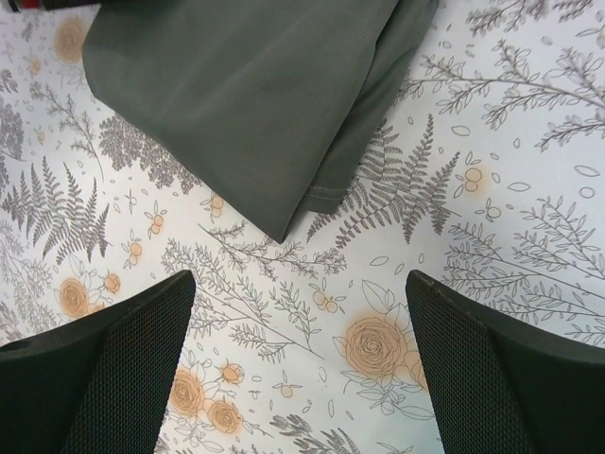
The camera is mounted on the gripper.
Q: Check if the spot at (456, 246) is closer to camera than the spot at (161, 341). Yes or no?
A: No.
Q: Camera-to-spot at (113, 29) range?
A: Roughly 26.8 centimeters.
Q: Judging by depth only, is the spot at (425, 140) nearer to the viewer than the spot at (183, 244)? Yes or no?
A: Yes.
Q: What's the distance from my viewpoint to the spot at (476, 78)?
A: Roughly 20.9 centimeters.
Q: Please tell me the depth of the spot at (167, 49) as seen from the camera.
A: Roughly 26.1 centimeters.
Q: What's the 3D distance the spot at (476, 78) to the spot at (183, 244)?
A: Roughly 23.5 centimeters.
